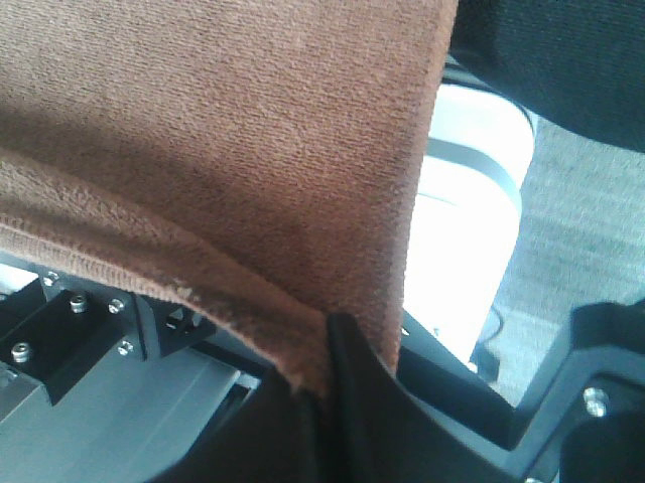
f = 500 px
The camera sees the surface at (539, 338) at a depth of 1.08 metres.
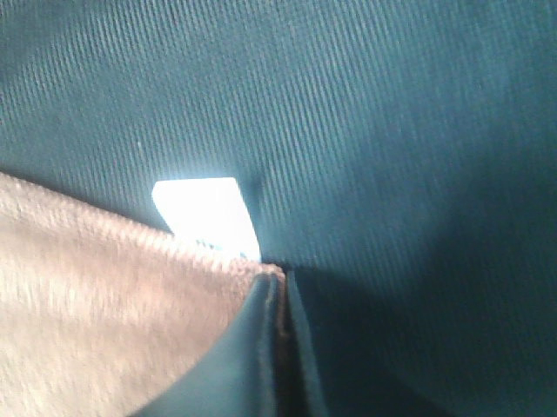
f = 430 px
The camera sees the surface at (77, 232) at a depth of 0.13 metres.
